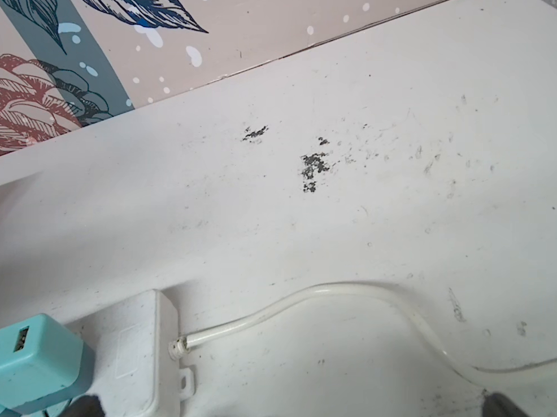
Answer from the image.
Would the fingertips stop short of the smooth mint-green blocky plug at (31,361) with the gripper advancing 10 cm?
(A) Yes
(B) No
=> B
Moving left or right — which one takes the gripper toward the smooth mint-green blocky plug?
(A) left
(B) right
=> A
